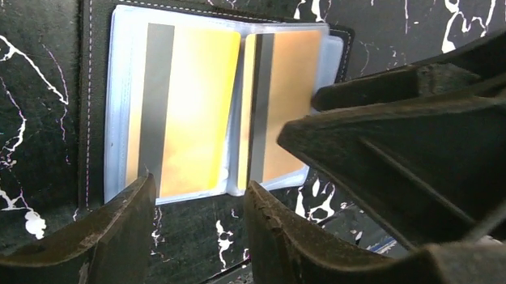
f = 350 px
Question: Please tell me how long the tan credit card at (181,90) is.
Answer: 8.4 cm or so.

